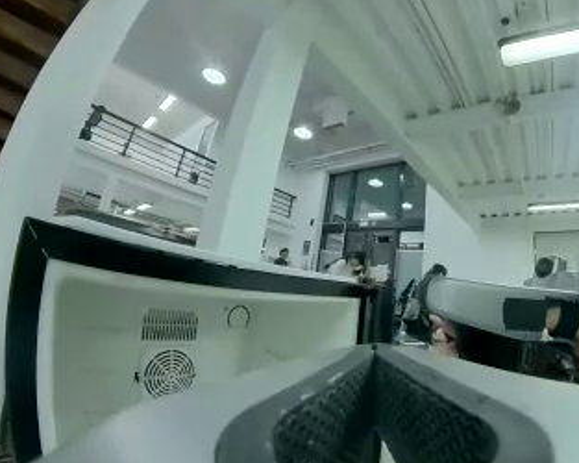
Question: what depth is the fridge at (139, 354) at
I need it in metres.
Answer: 0.40 meters

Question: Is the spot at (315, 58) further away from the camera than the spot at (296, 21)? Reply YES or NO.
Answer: YES

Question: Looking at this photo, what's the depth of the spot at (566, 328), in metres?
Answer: 0.11 meters

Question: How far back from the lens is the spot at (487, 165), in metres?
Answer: 2.89 meters

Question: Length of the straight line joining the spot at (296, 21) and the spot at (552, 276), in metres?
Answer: 1.85 meters

